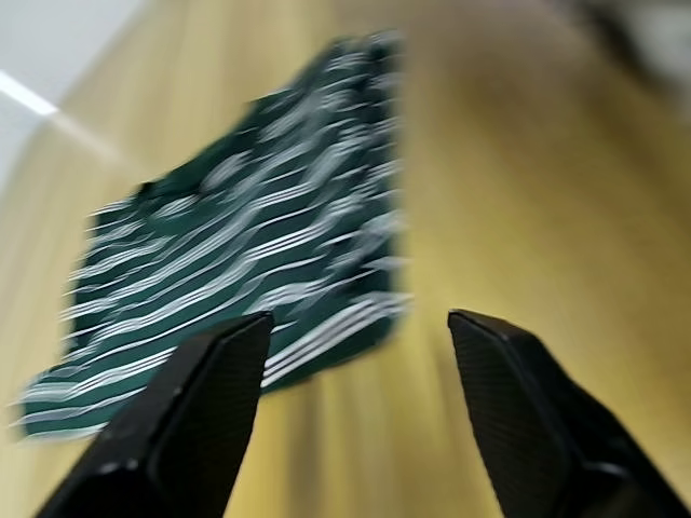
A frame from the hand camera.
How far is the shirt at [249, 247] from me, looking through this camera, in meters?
0.200
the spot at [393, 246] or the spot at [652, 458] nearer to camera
spot at [652, 458]
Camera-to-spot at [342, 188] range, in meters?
0.182
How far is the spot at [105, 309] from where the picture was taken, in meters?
0.262
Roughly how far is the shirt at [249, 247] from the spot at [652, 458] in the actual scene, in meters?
0.196
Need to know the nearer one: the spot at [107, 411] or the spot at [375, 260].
spot at [375, 260]
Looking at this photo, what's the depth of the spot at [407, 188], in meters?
0.167
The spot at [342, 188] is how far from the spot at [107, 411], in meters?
0.206
